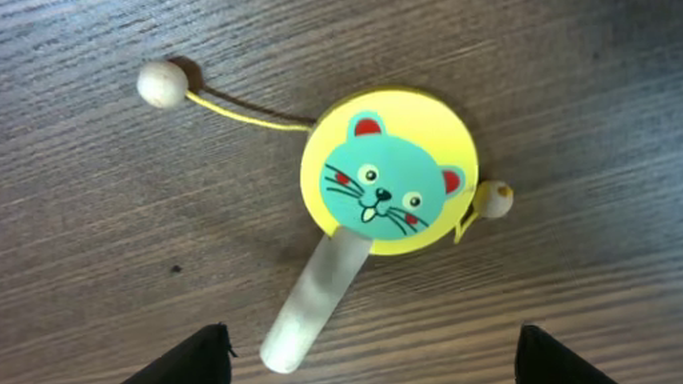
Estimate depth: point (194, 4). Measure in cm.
about 11.0 centimetres

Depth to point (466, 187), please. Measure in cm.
about 12.1 centimetres

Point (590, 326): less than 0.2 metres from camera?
yes

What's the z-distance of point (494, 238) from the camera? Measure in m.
about 0.141 metres

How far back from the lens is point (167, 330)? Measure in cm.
about 16.4 centimetres

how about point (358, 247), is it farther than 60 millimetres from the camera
yes

